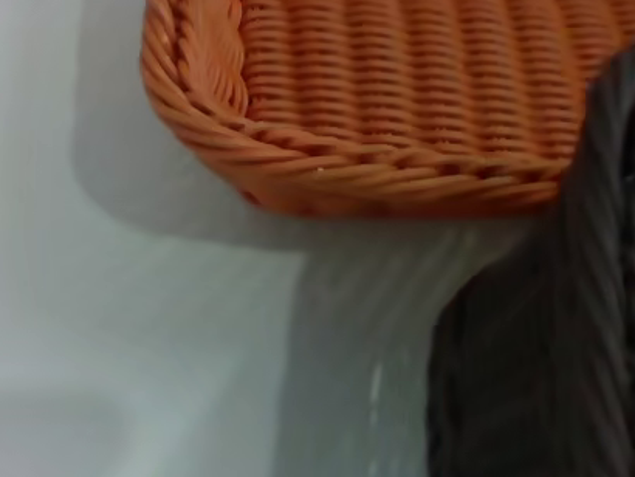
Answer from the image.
What distance separates the point at (132, 231) from the camera (millimeters)? Digits only.
Answer:
334
Along the viewing direction, how far away is the point at (321, 101) (millimeters)? Digits only.
Answer:
361
Depth reading at the point at (24, 64) (millimeters)? Digits only.
Answer:
360
How far does the camera sit from the point at (41, 44) (millimeters)? Digits only.
Answer:
365
Depth to the point at (223, 341), please. Use millimeters. Digits only.
Answer:
318
Depth of the point at (228, 41) from the viewer (millimeters)? Digits only.
Answer:
352
